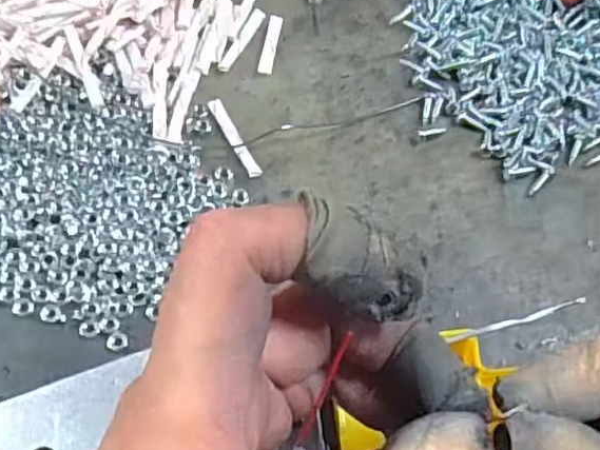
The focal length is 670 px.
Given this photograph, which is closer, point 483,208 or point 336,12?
point 483,208

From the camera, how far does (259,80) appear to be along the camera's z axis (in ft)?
0.95

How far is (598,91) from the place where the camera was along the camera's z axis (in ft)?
0.98

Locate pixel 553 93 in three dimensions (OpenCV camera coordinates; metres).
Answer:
(0.108, -0.056, 0.297)

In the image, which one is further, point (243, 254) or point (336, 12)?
point (336, 12)

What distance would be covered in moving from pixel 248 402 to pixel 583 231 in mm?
196

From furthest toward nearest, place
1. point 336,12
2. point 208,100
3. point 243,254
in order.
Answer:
point 336,12, point 208,100, point 243,254

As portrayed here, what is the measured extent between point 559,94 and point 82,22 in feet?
0.67

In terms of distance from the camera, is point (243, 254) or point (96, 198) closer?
point (243, 254)

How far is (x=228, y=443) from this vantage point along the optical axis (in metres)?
0.12

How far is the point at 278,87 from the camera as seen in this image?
0.29 metres

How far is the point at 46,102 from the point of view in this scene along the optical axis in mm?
267

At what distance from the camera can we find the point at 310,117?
0.939 ft

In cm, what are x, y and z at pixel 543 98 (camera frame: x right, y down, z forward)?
(10.3, -5.4, 29.6)

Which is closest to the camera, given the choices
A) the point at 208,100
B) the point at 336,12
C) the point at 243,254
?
the point at 243,254

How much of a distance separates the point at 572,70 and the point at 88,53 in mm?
207

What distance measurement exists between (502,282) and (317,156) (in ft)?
0.29

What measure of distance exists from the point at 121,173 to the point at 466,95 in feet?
0.49

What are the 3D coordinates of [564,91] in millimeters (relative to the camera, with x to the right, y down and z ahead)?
(113, -57, 298)

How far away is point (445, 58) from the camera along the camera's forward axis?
29.9 centimetres

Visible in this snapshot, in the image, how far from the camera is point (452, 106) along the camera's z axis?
29.2 centimetres

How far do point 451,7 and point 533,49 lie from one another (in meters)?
0.04

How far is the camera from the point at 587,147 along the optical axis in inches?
11.44
